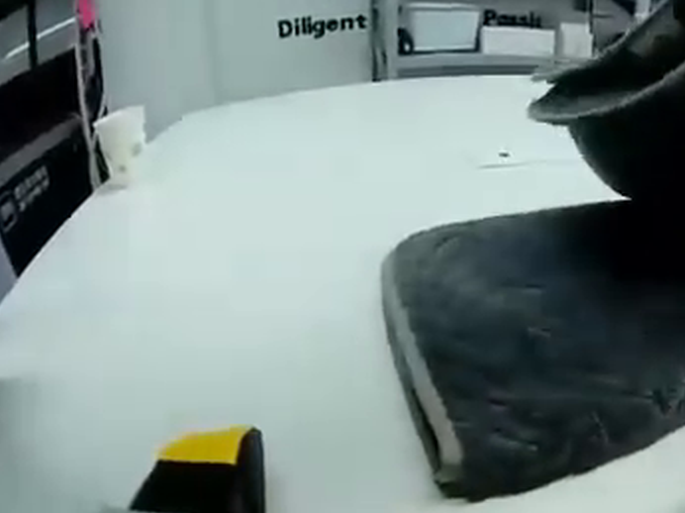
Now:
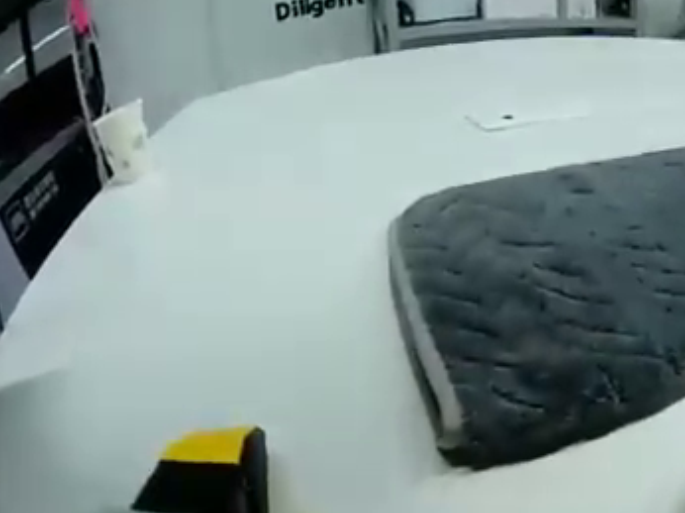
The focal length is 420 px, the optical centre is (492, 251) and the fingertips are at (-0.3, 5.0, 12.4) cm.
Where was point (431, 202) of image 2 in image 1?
[426, 239]
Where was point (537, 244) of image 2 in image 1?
[529, 286]
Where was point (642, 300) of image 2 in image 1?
[630, 343]
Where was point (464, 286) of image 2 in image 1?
[459, 325]
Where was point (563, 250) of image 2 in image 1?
[554, 293]
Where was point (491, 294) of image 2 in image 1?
[486, 334]
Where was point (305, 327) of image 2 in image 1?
[302, 351]
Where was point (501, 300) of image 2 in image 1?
[495, 340]
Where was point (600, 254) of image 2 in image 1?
[590, 298]
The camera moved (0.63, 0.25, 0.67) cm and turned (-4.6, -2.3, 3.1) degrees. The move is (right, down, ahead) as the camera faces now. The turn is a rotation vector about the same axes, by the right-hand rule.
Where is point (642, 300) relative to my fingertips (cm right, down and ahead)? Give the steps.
Match in image 1: (630, 343)
Lens distortion: small
Corrected for the turn = (630, 343) rotated by (4.6, 2.3, -3.1) degrees = (651, 301)
Disparity in x = 651 - 642 = 9 px, too small to triangulate
Estimated depth ≈ 15.7 cm
Right of the camera ≈ 5.9 cm
Down from the camera ≈ 1.9 cm
Offset = (right, down, depth) - fingertips = (5.9, 1.9, 15.7) - (-0.3, 5.0, 12.4) = (6.2, -3.1, 3.3) cm
Would the fingertips close on that exact spot? no
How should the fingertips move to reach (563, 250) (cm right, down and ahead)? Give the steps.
Match in image 1: (554, 293)
Lens distortion: small
Corrected for the turn = (554, 293) rotated by (4.6, 2.3, -3.1) degrees = (572, 255)
Disparity in x = 572 - 563 = 9 px, too small to triangulate
Estimated depth ≈ 18.7 cm
Right of the camera = (x - centre x) × depth / focal length = (563 - 492) × 18.7 / 420 = 3.2 cm
Down from the camera = (y - centre y) × depth / focal length = (250 - 251) × 18.7 / 420 = 0.0 cm
Offset = (right, down, depth) - fingertips = (3.2, 0.0, 18.7) - (-0.3, 5.0, 12.4) = (3.5, -5.0, 6.3) cm
Would the fingertips close on that exact spot? no
